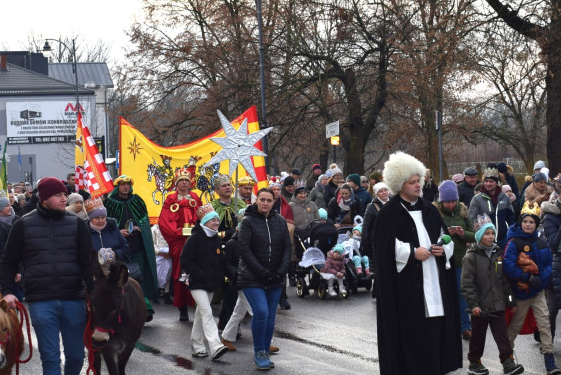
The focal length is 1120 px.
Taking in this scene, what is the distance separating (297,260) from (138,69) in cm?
3071

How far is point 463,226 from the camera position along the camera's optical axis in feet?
41.9

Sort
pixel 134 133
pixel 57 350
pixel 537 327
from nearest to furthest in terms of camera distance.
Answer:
pixel 57 350
pixel 537 327
pixel 134 133

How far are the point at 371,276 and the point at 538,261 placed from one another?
24.2 ft

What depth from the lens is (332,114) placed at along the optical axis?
37239mm

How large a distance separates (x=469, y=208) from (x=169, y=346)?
4.68 meters

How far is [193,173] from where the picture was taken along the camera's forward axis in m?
18.9

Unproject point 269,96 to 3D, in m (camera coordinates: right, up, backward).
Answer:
(-0.35, 2.93, -36.23)

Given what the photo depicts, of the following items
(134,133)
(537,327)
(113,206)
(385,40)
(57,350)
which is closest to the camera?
(57,350)

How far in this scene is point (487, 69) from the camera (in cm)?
3147

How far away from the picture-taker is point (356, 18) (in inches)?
1429

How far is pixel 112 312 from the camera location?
8798mm

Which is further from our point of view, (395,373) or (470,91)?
(470,91)

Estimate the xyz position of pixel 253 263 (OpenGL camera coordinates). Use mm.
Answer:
(-268, -757, -11232)

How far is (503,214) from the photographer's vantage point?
624 inches

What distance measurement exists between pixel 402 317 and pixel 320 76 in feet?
88.3

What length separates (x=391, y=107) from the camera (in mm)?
38389

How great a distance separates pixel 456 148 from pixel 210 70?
1036cm

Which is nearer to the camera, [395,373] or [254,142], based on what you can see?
[395,373]

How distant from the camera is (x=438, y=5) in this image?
116 ft

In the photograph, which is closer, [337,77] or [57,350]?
[57,350]

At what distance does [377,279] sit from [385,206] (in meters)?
0.65

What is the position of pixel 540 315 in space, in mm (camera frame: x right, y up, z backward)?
(2498, -1230, -10757)
